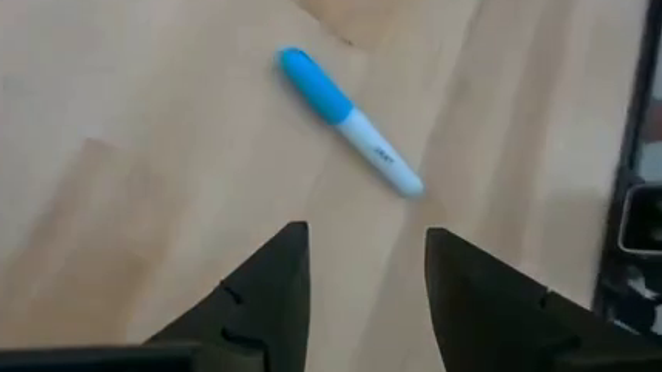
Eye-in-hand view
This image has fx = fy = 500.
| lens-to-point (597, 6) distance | 12.7in |
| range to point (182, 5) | 7.5in |
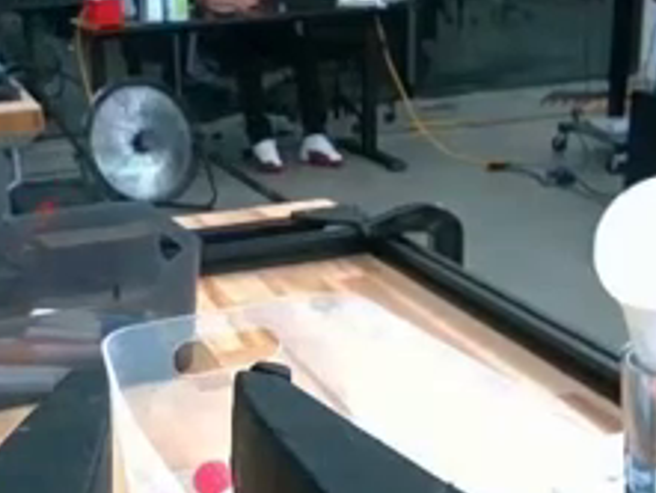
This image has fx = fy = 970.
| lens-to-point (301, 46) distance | 164.7in |
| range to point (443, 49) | 183.4in |
